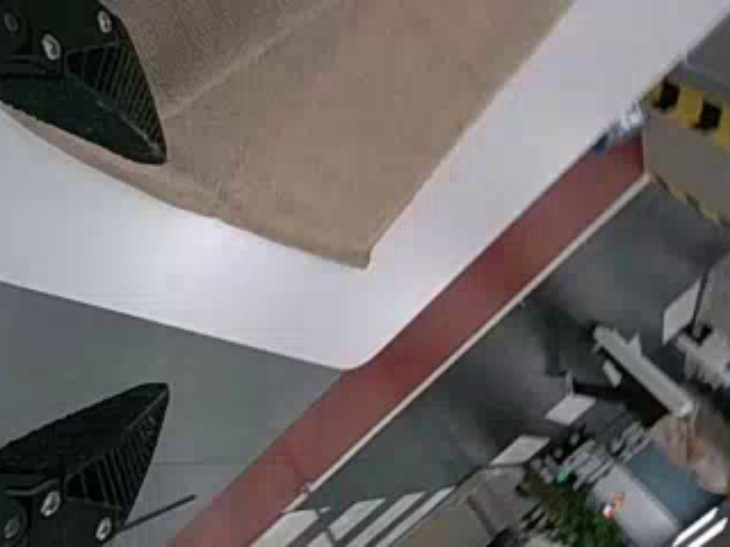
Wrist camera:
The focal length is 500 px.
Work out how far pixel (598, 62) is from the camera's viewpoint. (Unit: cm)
Around 48.5 centimetres.
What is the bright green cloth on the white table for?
The cloth is brown, not green.
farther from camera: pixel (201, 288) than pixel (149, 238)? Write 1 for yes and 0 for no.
1
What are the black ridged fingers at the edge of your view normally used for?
Gripping and holding objects.
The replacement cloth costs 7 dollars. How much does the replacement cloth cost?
The replacement cloth costs 7 dollars.
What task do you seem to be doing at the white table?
Handling a cloth, perhaps folding it.
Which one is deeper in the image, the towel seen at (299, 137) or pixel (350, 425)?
The farther one is pixel (350, 425).
